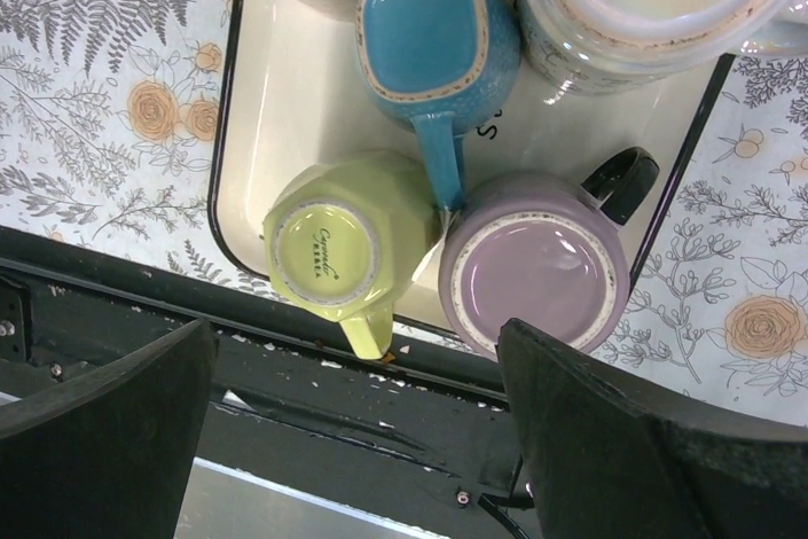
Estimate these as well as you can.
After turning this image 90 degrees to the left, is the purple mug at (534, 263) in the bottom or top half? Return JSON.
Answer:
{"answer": "top"}
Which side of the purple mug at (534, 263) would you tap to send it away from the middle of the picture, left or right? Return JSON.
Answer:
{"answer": "left"}
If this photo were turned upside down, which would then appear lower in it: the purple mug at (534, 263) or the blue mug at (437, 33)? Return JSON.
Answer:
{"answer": "the blue mug"}
